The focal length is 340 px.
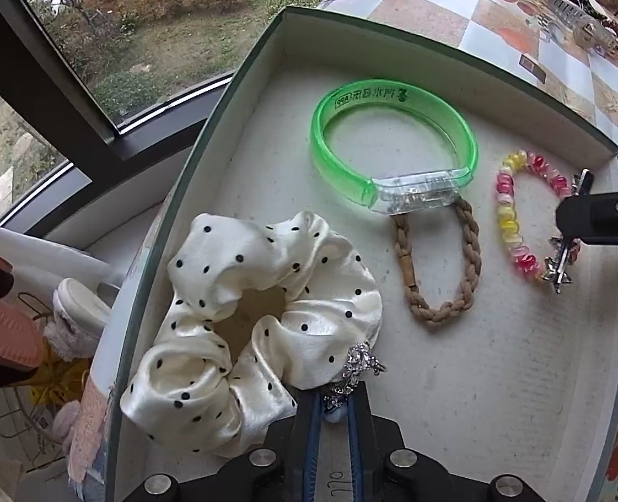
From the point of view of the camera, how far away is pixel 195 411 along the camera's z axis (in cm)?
8.4

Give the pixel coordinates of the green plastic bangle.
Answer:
(387, 132)

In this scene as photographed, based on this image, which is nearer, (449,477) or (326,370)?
(449,477)

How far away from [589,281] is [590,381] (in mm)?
58

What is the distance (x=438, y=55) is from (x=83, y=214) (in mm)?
747

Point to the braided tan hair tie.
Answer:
(436, 270)

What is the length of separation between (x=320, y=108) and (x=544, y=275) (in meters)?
0.13

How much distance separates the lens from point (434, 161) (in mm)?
158

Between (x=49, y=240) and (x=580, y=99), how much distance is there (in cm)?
92.5

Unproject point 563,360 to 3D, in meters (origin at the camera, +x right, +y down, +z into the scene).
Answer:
(0.132, 0.052, 0.133)

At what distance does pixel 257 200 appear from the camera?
150 mm

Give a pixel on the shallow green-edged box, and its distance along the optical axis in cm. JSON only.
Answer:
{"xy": [254, 66], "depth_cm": 14.1}

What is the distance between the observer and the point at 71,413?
43.3 centimetres

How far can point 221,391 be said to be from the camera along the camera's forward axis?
3.72 inches

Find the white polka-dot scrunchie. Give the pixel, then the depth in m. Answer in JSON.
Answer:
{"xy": [243, 325], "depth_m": 0.114}

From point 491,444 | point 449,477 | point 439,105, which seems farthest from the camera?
point 439,105

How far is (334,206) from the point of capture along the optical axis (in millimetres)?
150

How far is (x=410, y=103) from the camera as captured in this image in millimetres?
163

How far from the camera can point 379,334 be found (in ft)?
0.44

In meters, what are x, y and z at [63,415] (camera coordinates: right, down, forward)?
(-0.433, 0.257, 0.421)

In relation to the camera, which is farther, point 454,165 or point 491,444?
point 454,165
